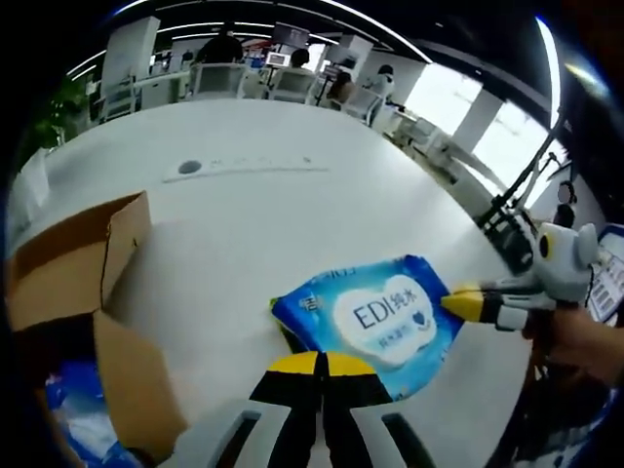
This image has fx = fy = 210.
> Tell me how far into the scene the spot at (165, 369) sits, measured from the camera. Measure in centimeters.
The camera is 10.8 centimeters from the spot at (165, 369).
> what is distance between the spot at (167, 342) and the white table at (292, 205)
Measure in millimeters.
Roughly 223 millimeters in a straight line.
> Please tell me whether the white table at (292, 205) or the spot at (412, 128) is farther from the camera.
My answer is the spot at (412, 128).
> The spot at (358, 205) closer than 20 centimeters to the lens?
No.
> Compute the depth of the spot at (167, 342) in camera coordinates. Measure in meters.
Roughly 0.122 meters from the viewpoint.
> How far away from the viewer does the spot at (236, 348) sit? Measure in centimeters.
Roughly 14.4 centimeters from the viewpoint.
